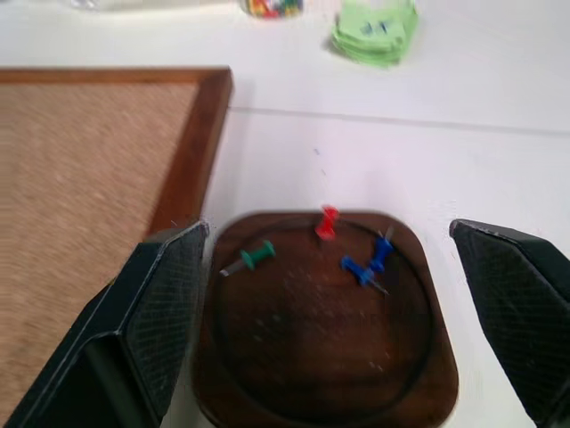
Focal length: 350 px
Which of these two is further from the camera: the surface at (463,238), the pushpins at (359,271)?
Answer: the pushpins at (359,271)
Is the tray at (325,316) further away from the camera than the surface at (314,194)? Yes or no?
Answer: no
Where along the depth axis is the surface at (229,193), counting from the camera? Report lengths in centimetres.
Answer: 18.3 centimetres
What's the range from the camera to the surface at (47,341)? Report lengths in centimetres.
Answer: 13.1 centimetres
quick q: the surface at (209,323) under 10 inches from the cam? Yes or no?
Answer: yes
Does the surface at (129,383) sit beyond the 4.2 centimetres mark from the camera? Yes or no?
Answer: yes
